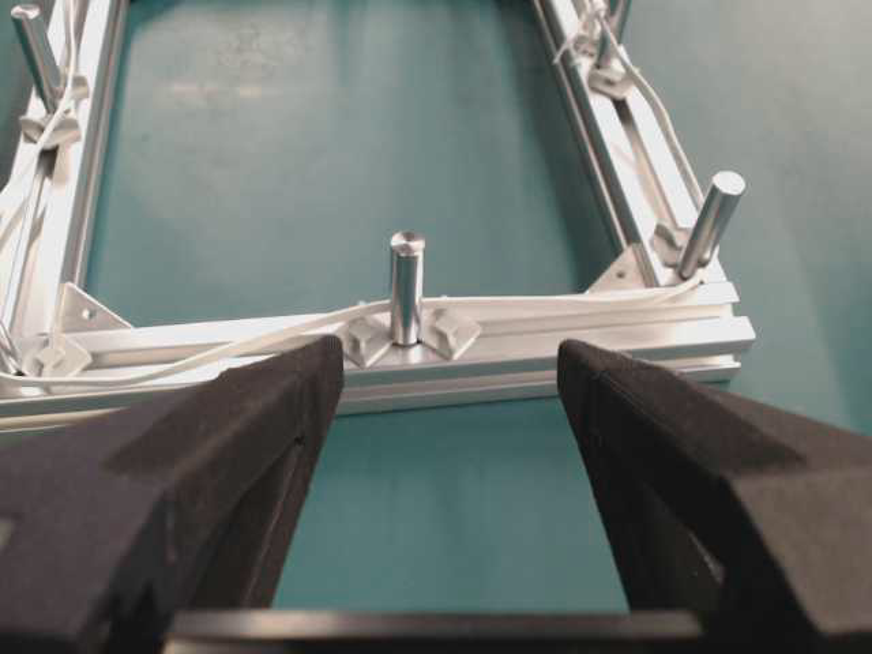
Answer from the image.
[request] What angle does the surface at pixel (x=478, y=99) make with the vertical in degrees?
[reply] 90°
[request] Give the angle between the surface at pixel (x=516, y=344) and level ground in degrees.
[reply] 11°
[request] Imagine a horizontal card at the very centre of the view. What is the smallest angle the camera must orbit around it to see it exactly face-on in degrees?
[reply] 38°
